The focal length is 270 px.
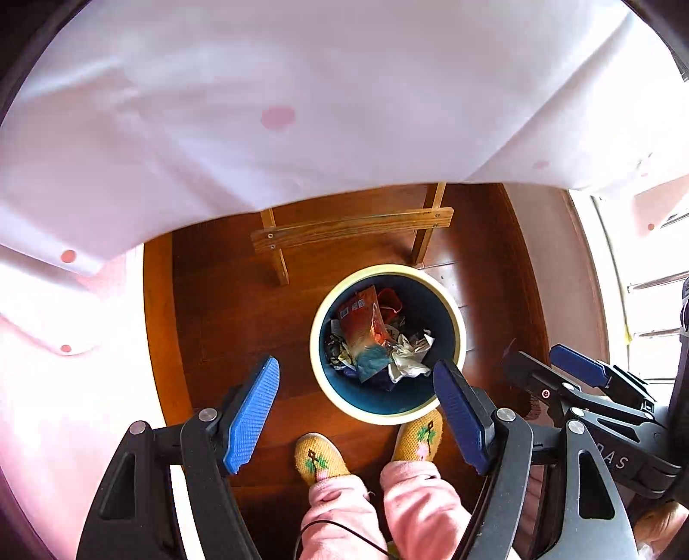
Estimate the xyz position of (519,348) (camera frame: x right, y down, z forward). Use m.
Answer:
(0.511, 0.167, 0.702)

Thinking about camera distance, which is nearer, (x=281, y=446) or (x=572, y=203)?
(x=572, y=203)

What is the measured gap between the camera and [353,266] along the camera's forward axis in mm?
690

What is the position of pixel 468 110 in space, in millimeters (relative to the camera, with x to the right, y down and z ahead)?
(52, -85, 92)

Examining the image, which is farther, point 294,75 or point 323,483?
point 323,483

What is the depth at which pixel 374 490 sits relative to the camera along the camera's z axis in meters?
0.583

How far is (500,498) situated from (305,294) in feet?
2.106

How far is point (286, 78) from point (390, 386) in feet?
1.716

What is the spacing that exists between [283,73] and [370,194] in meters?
0.698

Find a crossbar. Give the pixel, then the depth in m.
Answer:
(353, 228), 0.500 m

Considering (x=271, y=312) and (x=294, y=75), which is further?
(x=271, y=312)

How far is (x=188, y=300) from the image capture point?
2.003 feet

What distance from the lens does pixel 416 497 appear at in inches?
16.90

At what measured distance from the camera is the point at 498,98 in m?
0.081

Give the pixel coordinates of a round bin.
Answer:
(321, 379)

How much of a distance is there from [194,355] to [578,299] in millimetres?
996

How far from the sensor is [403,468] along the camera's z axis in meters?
0.524

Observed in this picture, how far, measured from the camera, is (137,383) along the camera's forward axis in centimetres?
24.0

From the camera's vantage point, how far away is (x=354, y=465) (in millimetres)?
596

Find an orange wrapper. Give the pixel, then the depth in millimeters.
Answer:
(364, 325), 505 millimeters
